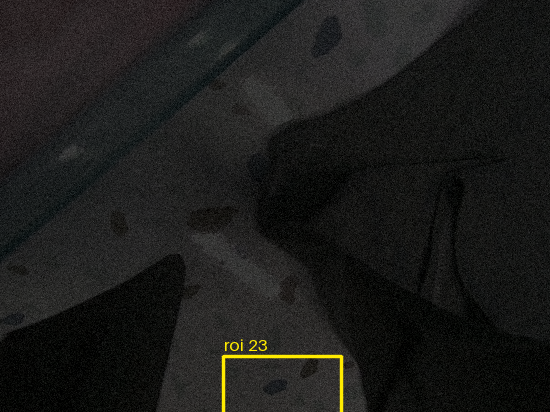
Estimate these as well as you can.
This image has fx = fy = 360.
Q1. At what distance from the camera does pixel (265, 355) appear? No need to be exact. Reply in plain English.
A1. Close to 22cm.

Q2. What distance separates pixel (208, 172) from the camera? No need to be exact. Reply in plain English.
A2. That's 18cm.

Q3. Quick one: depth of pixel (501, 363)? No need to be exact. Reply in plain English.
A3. The camera is 5cm from pixel (501, 363).

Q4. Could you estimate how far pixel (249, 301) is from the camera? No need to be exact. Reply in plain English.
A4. Close to 21cm.

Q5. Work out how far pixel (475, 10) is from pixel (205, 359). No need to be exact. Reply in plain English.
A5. I'd say 25cm.

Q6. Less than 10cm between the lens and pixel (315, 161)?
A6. no

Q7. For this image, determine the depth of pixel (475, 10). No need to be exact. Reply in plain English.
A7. I'd say 19cm.

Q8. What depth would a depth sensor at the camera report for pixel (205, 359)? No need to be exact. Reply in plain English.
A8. 21cm.

